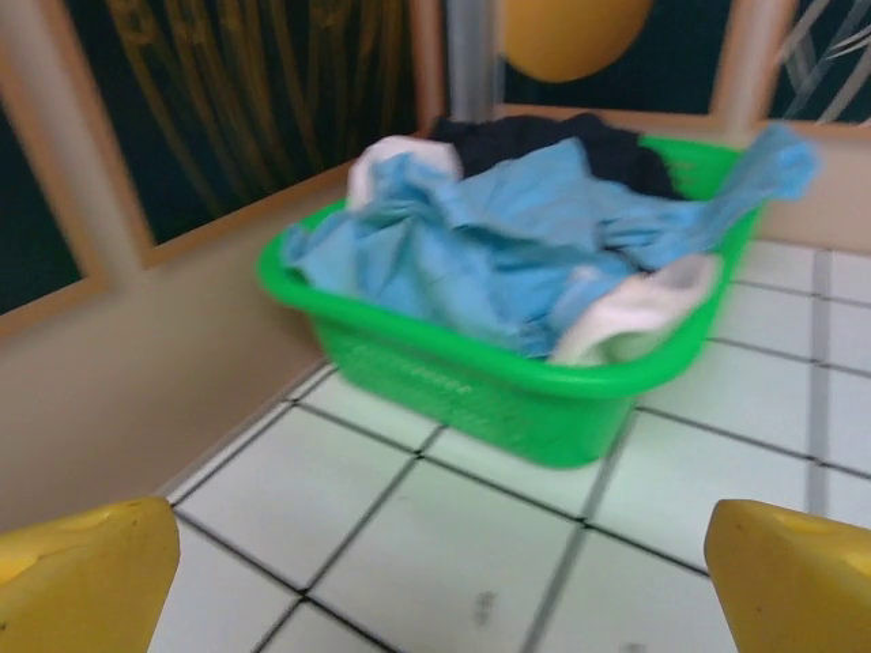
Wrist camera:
Q: gap between jaw tips and the green basket at pixel (x=449, y=395), in inches?
A: 8.0
